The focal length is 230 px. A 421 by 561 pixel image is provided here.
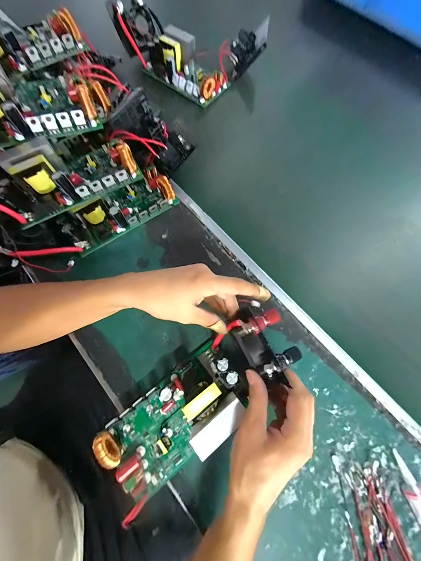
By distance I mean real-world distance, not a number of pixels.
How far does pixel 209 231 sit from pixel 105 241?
0.176 m

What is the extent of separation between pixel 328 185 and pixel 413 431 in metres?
0.527

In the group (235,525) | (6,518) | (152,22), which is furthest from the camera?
(152,22)

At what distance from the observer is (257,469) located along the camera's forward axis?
0.720 feet

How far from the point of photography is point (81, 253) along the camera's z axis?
14.89 inches

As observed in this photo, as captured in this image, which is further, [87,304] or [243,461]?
[87,304]

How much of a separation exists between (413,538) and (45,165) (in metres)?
0.653

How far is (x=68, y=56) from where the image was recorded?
0.377 meters

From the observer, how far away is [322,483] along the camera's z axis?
29.2 centimetres

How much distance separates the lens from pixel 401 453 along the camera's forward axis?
0.302 m

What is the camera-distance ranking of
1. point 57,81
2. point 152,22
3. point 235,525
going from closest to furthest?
point 235,525 → point 57,81 → point 152,22

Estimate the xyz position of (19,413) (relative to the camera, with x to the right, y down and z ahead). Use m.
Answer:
(-0.394, 0.273, 0.477)

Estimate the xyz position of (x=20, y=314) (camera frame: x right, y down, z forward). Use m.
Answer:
(-0.229, 0.040, 0.276)

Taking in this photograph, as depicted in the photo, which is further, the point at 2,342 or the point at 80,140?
the point at 80,140

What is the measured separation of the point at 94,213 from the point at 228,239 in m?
0.219

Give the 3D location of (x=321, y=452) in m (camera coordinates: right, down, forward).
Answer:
(0.140, 0.216, 0.302)

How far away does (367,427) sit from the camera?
31.1 centimetres

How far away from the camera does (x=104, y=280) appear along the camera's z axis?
281mm

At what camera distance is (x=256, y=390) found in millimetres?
258

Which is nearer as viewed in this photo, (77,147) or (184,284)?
(184,284)

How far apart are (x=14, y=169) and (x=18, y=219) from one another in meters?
0.066

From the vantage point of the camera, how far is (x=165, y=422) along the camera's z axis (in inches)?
11.95

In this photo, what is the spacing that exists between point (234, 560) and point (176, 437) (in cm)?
11.9
